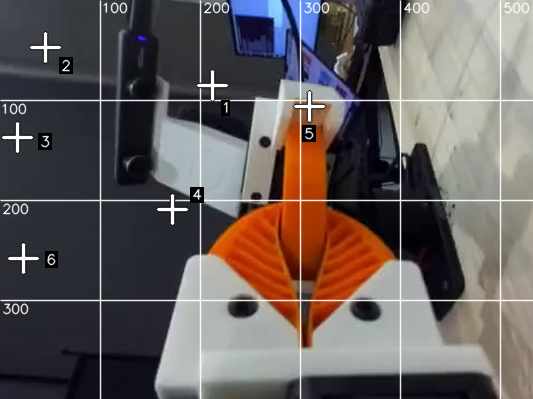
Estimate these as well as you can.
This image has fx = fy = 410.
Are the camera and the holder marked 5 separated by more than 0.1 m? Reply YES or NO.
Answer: YES
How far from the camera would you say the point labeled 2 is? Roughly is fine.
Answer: 3.1 m
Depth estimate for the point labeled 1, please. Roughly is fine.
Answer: 3.3 m
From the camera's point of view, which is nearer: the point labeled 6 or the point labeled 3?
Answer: the point labeled 6
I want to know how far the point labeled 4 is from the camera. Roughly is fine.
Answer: 2.7 m
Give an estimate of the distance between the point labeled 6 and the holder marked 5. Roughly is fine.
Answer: 2.7 m
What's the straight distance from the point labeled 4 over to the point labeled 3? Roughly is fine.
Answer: 1.3 m
